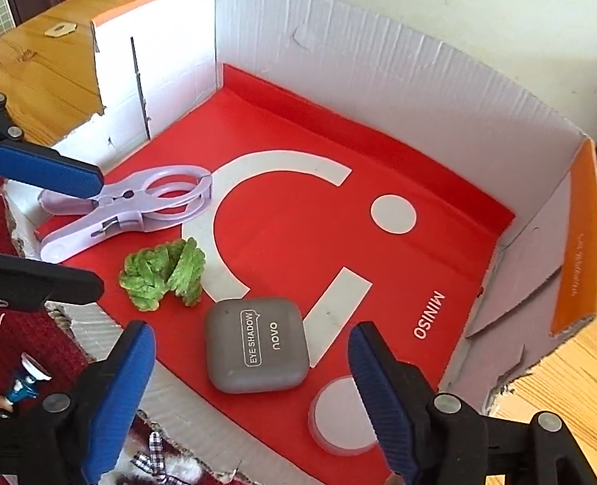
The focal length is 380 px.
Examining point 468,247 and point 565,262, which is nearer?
point 565,262

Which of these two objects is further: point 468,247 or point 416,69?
point 468,247

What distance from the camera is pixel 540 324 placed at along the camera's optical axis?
13.8 cm

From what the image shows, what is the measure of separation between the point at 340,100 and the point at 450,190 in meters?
0.103

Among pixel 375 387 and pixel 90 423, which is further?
pixel 375 387

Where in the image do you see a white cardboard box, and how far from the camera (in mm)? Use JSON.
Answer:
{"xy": [374, 20], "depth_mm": 205}

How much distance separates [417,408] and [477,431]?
0.016 m

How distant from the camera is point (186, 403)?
0.506ft

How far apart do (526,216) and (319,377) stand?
0.567 feet

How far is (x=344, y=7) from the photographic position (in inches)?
8.20

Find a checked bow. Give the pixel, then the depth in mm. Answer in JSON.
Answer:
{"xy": [161, 477], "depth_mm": 140}

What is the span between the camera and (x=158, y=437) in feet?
0.505

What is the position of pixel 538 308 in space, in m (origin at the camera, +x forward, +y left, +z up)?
(0.148, -0.113, -0.031)

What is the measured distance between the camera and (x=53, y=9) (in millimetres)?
435

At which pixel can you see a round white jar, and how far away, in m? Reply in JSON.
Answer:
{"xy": [341, 419], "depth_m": 0.162}

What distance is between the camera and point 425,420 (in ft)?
0.243

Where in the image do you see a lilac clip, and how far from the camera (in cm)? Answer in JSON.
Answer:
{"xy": [130, 203], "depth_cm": 20.7}

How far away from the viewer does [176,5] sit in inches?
8.36

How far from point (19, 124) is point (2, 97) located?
0.199m

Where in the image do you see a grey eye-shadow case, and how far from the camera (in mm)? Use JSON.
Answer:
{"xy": [257, 353], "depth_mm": 171}

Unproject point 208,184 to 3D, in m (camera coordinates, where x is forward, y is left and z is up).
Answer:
(0.225, 0.055, 0.036)

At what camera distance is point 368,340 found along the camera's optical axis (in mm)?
104
